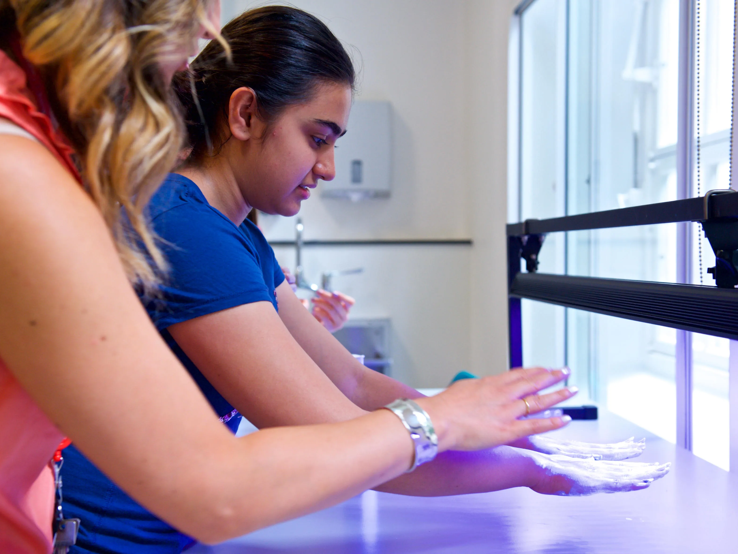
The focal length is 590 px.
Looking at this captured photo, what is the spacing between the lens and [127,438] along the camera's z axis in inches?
16.1

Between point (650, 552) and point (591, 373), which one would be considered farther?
point (591, 373)

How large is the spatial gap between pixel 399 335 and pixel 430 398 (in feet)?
7.73

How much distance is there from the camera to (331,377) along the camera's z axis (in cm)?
111

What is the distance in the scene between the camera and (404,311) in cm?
292

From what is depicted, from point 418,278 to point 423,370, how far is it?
46cm

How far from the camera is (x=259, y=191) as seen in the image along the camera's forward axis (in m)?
0.87

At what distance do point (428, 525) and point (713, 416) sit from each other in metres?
0.75

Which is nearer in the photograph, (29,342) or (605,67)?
(29,342)

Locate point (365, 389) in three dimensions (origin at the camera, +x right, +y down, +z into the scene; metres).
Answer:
(-0.01, 0.21, 1.11)

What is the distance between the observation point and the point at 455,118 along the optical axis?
299 cm

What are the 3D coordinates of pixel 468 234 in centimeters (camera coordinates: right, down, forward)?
(50, -21, 295)

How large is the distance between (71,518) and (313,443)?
0.40 metres

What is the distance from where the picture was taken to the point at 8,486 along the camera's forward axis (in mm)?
506

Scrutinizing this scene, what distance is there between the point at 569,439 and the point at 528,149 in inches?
56.8

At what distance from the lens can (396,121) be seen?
295cm

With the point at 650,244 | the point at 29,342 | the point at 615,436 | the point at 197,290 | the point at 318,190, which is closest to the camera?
the point at 29,342

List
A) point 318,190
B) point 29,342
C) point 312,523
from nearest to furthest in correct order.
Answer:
1. point 29,342
2. point 312,523
3. point 318,190

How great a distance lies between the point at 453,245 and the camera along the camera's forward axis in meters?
2.92

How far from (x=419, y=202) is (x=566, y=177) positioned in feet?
3.03

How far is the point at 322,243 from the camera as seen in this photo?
2.88 m

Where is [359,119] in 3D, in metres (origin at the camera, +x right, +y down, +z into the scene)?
(-0.05, -0.76, 2.86)

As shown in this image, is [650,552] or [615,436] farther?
[615,436]
